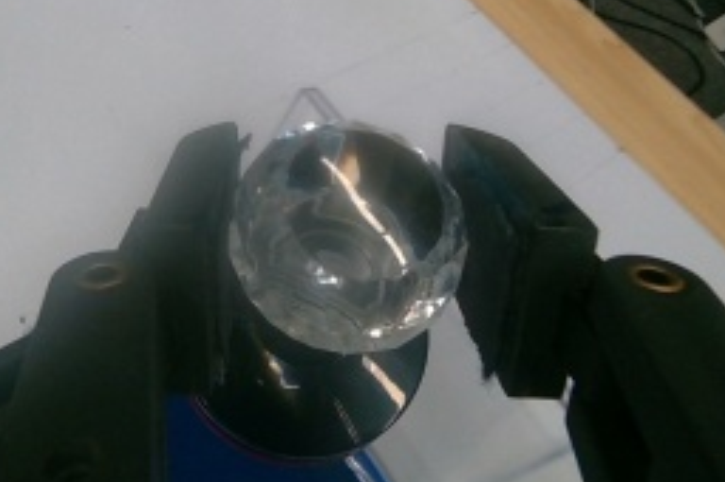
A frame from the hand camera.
The image puts the faceted crystal knob @ (346,236) at a depth of nine centimetres.
The physical width of the faceted crystal knob @ (346,236) comes out to three centimetres.
